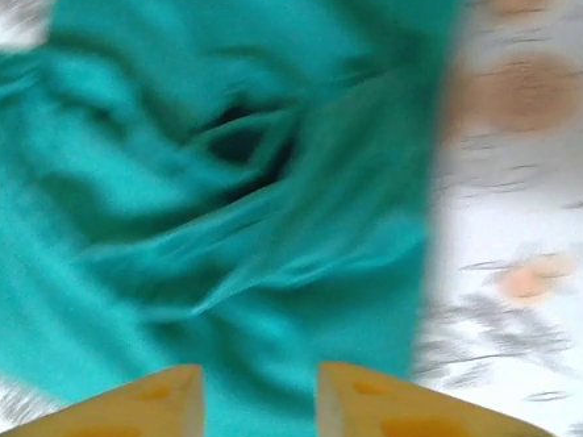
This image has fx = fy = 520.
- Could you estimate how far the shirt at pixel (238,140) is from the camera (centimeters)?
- 20.1 centimeters
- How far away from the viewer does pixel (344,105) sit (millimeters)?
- 197 millimeters
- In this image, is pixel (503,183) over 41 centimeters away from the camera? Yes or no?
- no
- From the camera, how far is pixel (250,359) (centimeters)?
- 19.5 centimeters
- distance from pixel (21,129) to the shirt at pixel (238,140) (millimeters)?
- 101 millimeters
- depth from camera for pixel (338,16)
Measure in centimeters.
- 20.0 centimeters
